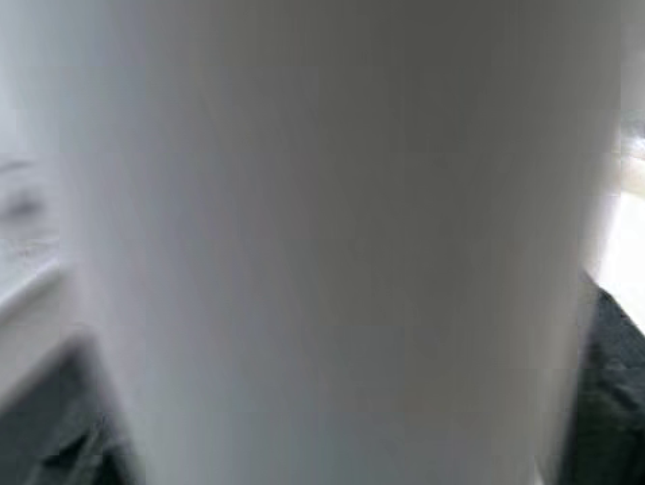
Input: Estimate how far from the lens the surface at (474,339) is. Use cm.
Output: about 5.8 cm
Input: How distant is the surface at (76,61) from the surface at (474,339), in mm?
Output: about 48 mm
